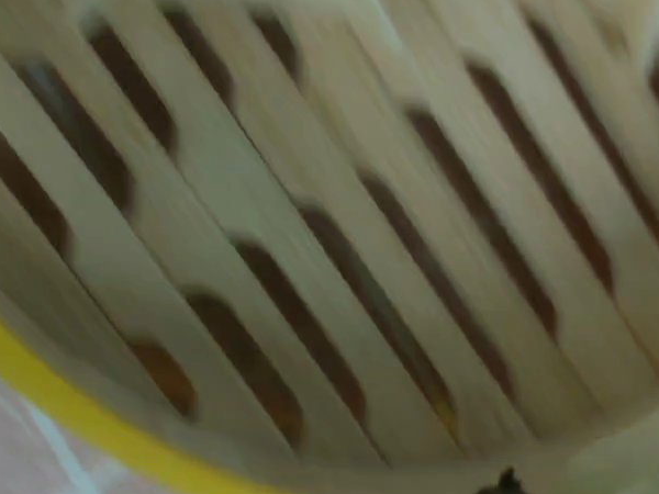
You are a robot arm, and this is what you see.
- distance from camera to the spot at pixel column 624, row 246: 8.2 in.
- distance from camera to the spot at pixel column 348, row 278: 7.9 in.
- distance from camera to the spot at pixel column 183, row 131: 7.6 in.
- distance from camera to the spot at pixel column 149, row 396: 7.6 in.
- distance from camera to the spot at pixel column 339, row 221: 7.9 in.
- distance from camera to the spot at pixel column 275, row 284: 7.8 in.
